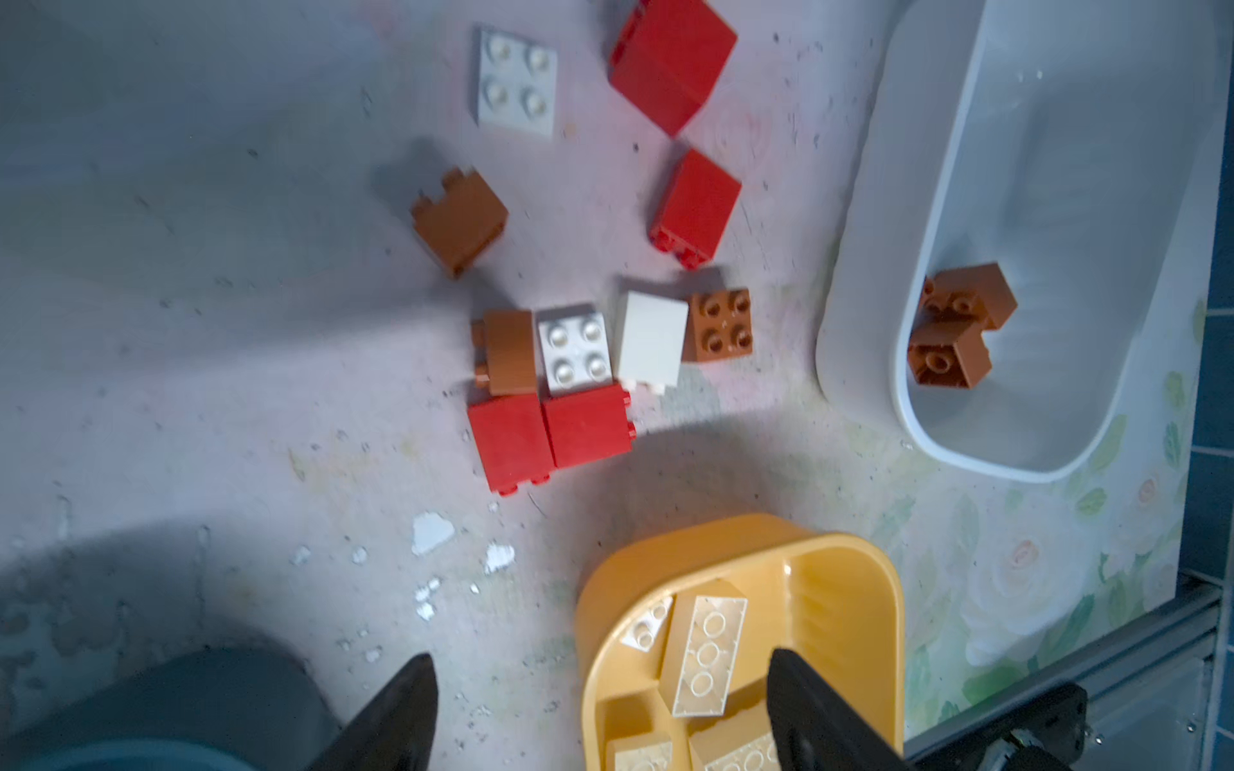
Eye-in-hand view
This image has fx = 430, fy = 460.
Someone wants to drag the small white lego at (516, 62) to the yellow tray at (820, 584). Do they drag it right or left in the picture?
Right
For moving the small white lego at (516, 62) to the yellow tray at (820, 584), state the direction in the image: up or down.
Down
Does the small white lego at (516, 62) span more than 10 mm in width? Return a boolean.
True
